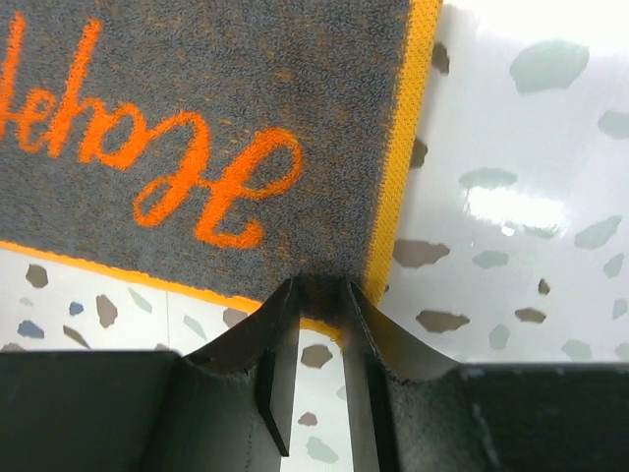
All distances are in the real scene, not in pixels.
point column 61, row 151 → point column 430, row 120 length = 0.14 m
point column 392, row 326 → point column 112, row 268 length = 0.14 m
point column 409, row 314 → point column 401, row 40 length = 0.10 m
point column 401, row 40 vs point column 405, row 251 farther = point column 405, row 251
